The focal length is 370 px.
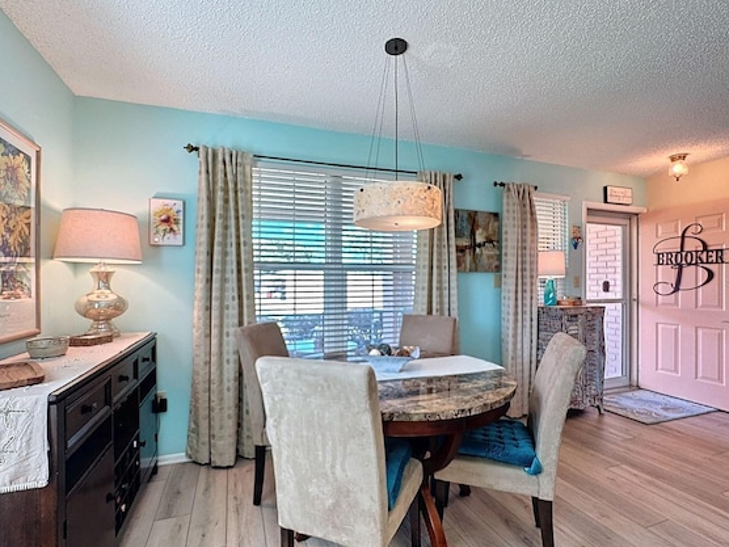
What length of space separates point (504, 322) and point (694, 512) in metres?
1.76

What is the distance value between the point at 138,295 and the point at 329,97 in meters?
1.84

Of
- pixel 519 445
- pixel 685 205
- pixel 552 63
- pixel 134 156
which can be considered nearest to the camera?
pixel 519 445

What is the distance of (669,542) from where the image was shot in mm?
1795

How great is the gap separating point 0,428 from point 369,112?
8.34 ft

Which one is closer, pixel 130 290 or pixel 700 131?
pixel 130 290

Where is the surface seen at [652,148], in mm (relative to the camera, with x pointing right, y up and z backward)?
(2585, 1119, -3463)

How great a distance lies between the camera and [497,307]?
3.61m

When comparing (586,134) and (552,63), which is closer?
(552,63)

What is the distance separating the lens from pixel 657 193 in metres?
4.35

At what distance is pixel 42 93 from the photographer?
6.57ft

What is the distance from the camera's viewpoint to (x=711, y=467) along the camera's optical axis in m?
2.52

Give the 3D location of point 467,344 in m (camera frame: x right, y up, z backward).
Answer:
(0.94, -0.65, -3.46)

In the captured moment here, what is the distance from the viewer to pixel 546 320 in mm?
3519

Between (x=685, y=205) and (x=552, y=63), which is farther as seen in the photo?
(x=685, y=205)

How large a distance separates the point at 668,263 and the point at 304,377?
4.49 metres

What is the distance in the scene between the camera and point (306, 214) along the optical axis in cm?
294

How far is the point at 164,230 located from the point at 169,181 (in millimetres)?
345

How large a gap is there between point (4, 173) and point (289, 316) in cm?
178

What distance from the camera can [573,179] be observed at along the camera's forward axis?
4025mm

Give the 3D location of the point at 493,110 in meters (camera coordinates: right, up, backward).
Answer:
(0.91, 1.15, -2.70)

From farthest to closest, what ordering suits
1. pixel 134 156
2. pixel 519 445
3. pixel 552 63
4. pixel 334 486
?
pixel 134 156 > pixel 552 63 > pixel 519 445 > pixel 334 486

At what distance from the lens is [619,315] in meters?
4.42
